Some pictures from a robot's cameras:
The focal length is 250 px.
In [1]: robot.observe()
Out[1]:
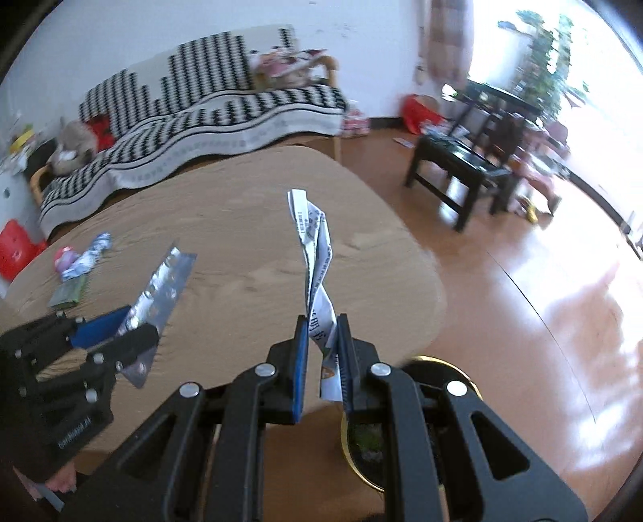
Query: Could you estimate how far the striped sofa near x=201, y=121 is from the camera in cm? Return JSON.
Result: {"estimate_cm": 77.7}
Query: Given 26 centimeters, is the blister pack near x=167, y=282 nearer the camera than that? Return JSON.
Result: {"estimate": true}
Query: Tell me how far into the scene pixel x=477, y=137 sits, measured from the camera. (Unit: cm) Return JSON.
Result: {"estimate_cm": 96.6}
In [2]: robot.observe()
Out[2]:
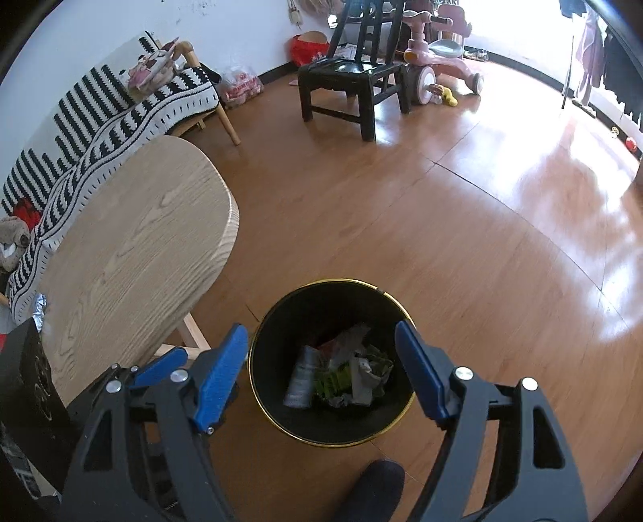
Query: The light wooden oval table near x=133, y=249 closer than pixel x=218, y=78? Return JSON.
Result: {"estimate": true}
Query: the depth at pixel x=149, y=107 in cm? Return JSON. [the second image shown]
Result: {"estimate_cm": 66.2}
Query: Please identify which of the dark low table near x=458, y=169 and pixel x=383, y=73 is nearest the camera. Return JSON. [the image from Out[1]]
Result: {"estimate": "dark low table near x=458, y=169"}
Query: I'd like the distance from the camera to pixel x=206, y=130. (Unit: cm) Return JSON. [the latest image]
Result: {"estimate_cm": 135.7}
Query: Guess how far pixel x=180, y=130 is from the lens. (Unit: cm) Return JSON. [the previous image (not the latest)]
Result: {"estimate_cm": 75.7}
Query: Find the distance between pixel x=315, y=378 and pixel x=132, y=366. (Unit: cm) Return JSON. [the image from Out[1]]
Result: {"estimate_cm": 14.8}
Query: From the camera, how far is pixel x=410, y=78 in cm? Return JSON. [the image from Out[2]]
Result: {"estimate_cm": 85.6}
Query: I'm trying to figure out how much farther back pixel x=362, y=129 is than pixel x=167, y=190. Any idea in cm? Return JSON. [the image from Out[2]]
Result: {"estimate_cm": 61.4}
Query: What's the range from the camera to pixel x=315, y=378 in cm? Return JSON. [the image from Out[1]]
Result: {"estimate_cm": 19.6}
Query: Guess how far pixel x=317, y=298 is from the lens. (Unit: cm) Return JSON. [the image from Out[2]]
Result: {"estimate_cm": 40.8}
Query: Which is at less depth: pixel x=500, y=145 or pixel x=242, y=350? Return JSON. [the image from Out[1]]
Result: {"estimate": "pixel x=242, y=350"}
